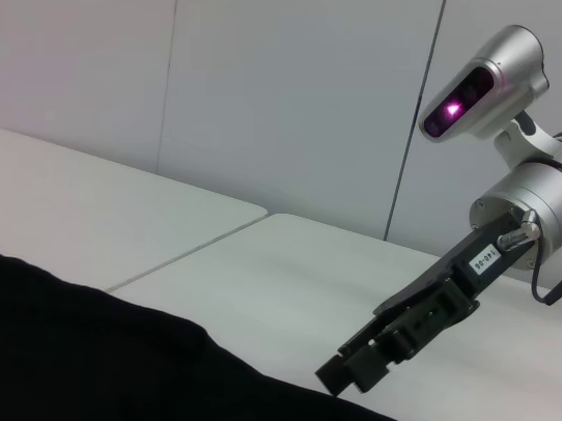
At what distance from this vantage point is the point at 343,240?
0.859m

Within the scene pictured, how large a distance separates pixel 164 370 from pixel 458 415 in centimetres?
22.6

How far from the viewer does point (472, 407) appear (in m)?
0.501

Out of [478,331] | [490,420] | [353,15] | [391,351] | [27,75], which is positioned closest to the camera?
[391,351]

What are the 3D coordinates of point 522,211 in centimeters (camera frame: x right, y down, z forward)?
(16.4, 0.0, 43.7)

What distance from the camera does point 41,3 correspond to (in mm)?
1011

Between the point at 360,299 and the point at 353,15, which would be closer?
the point at 360,299

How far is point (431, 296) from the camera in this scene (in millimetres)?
395

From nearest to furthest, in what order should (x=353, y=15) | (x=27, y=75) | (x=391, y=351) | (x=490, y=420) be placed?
(x=391, y=351)
(x=490, y=420)
(x=353, y=15)
(x=27, y=75)

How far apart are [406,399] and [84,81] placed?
0.758m

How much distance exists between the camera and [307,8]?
0.883 meters

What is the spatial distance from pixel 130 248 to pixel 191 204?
203 millimetres

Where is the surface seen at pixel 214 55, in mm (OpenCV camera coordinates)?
(-99, -230, 941)

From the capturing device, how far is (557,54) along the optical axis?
797mm

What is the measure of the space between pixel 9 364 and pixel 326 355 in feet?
0.813

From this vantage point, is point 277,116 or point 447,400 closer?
point 447,400

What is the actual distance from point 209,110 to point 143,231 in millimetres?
287

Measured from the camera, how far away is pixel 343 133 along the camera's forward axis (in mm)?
905

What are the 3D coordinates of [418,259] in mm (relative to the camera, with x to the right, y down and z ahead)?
(180, 65, 831)

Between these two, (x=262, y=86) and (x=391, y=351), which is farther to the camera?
(x=262, y=86)

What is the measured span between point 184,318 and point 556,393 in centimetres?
32.5

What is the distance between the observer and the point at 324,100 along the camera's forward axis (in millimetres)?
903

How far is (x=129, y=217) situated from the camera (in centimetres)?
78.3
